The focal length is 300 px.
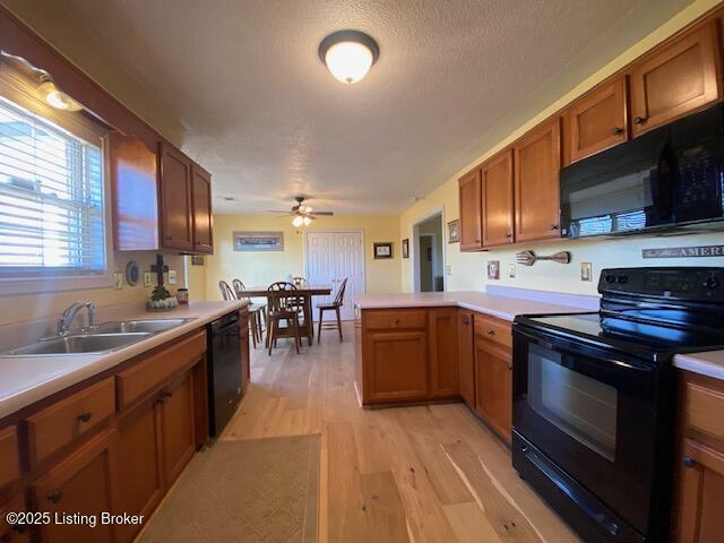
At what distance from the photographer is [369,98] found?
6.63 ft

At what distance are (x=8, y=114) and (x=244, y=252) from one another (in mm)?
4923

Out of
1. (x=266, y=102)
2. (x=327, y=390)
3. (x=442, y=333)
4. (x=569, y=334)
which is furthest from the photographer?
(x=327, y=390)

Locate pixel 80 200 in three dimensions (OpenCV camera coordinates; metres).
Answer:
(-1.68, -0.42, 1.82)

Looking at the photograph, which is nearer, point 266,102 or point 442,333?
point 266,102

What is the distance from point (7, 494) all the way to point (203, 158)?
9.78 feet

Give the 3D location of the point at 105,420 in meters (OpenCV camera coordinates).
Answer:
(-0.89, 0.52, 1.06)

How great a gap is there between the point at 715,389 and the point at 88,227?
292cm

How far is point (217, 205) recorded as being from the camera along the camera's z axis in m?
5.30

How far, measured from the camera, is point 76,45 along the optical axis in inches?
57.4

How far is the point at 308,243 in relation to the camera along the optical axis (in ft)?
20.9

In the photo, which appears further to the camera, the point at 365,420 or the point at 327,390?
the point at 327,390

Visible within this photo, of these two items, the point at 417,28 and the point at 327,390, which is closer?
the point at 417,28

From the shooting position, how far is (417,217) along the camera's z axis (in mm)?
5332

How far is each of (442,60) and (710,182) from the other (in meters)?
1.29

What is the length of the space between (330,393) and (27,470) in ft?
7.26

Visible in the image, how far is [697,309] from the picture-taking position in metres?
1.19

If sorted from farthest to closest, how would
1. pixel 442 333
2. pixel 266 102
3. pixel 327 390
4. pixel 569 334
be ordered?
pixel 327 390 → pixel 442 333 → pixel 266 102 → pixel 569 334

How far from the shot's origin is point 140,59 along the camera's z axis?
1.58 meters

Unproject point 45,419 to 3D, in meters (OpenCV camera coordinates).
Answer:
(-0.85, 0.40, 0.81)

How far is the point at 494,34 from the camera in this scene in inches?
58.1

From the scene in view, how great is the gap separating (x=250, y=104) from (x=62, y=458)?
206 centimetres

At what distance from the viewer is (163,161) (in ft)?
6.80
